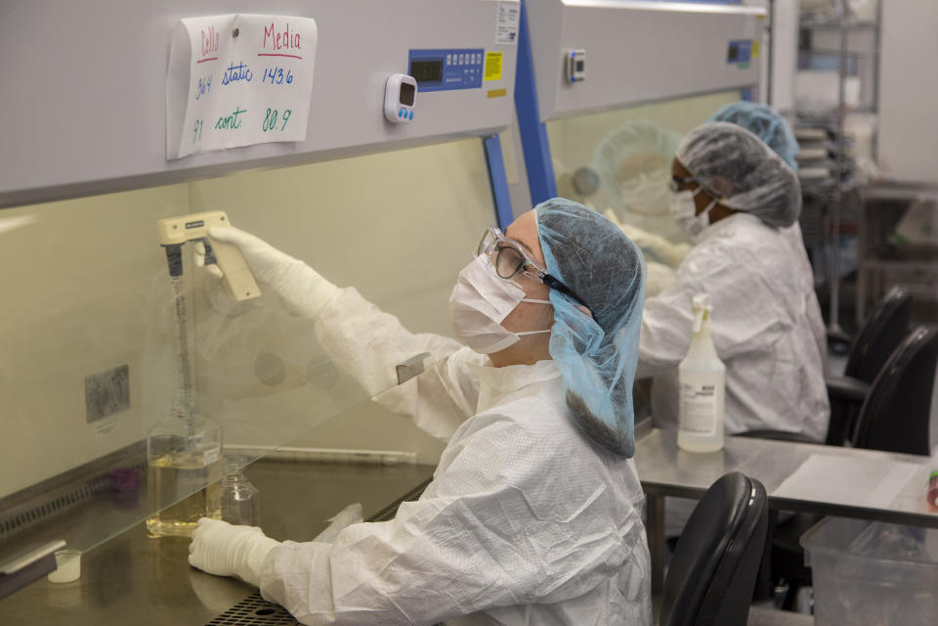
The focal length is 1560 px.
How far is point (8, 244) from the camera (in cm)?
184.8
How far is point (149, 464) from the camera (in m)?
2.05
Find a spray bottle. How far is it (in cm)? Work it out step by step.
Position in the image: (701, 387)
Edges: (701, 450), (703, 293)
Size in the image = √((703 − 701)² + (450 − 293)²) = 157 px
True size ≈ 27.8 cm
Depth = focal length × true size ÷ size in the image = 1560 × 27.8 ÷ 157 = 276.2 cm
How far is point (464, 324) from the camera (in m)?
2.18
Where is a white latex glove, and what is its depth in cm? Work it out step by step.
Position in the image: (275, 271)
Edges: (208, 234), (328, 300)
Size in the image = √((328 − 208)² + (300 − 234)²) = 137 px
True size ≈ 20.3 cm
Depth = focal length × true size ÷ size in the image = 1560 × 20.3 ÷ 137 = 231.2 cm
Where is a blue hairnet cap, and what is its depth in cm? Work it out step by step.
Position in the image: (609, 325)
Edges: (579, 205), (615, 452)
Size in the image = √((615 − 579)² + (452 − 205)²) = 250 px
True size ≈ 34.1 cm
Depth = focal length × true size ÷ size in the image = 1560 × 34.1 ÷ 250 = 212.8 cm
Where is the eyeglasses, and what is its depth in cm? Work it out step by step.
Position in the image: (517, 262)
Edges: (480, 239), (591, 309)
Size in the image = √((591 − 480)² + (309 − 239)²) = 131 px
True size ≈ 18.3 cm
Depth = focal length × true size ÷ size in the image = 1560 × 18.3 ÷ 131 = 217.9 cm
